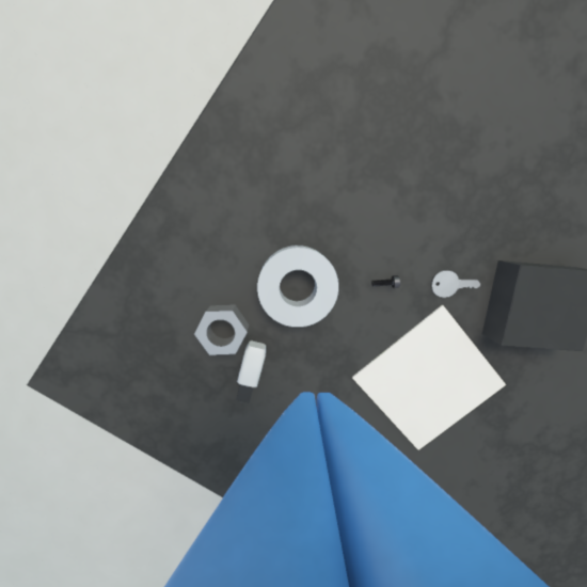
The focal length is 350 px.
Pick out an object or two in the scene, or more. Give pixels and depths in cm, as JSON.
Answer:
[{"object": "tile", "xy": [429, 378], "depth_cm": 33.4}, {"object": "nut", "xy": [212, 338], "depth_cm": 30.7}, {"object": "key", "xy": [449, 283], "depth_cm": 31.3}, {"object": "plug", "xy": [250, 369], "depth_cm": 30.9}, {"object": "bolt", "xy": [392, 282], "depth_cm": 30.5}]

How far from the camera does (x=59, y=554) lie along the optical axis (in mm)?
1434

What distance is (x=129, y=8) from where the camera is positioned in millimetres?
1018

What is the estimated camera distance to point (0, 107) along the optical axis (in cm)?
106.2

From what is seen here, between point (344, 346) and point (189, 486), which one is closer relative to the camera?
point (344, 346)

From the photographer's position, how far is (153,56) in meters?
1.048

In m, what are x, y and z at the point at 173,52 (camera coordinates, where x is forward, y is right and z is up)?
(1.048, -0.359, 0.720)

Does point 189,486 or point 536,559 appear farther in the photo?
point 189,486

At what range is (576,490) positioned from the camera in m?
0.373

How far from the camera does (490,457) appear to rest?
359 millimetres

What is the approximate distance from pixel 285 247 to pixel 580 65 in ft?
0.908

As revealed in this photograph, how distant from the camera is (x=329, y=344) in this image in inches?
12.77

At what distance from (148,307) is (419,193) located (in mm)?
256

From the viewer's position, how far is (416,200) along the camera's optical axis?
0.298 metres

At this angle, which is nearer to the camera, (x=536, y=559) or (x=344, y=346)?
(x=344, y=346)

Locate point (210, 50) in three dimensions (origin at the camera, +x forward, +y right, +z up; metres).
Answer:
(1.051, -0.248, 0.729)

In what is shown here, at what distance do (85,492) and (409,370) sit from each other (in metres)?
1.566

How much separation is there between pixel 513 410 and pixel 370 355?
15.9 cm
